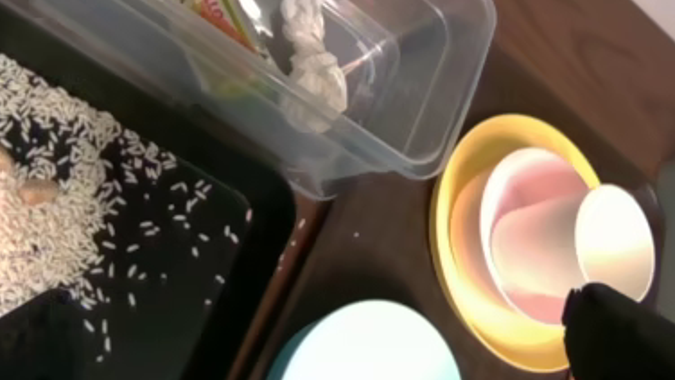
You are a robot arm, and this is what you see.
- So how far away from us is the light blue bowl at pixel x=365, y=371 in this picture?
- About 34.7 centimetres
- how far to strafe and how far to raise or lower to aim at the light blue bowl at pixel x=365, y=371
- Right by 2.7 centimetres, down by 22.0 centimetres
